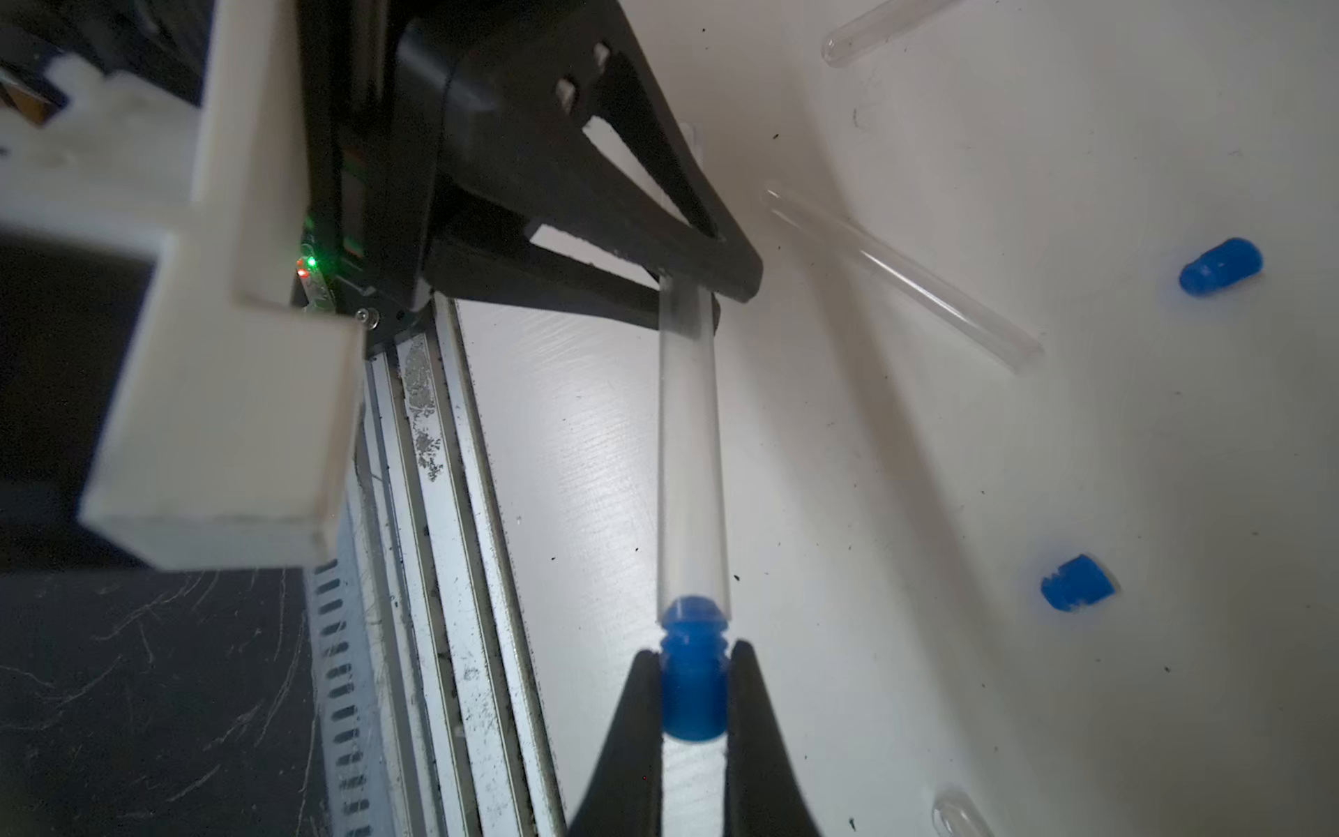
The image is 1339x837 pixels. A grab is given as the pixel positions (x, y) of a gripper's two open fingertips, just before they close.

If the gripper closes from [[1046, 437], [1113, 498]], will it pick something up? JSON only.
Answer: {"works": false, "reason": "misses"}

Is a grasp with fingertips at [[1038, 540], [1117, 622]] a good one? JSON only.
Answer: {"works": true}

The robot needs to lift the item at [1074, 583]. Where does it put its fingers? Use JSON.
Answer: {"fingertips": [[1015, 528], [1135, 643]]}

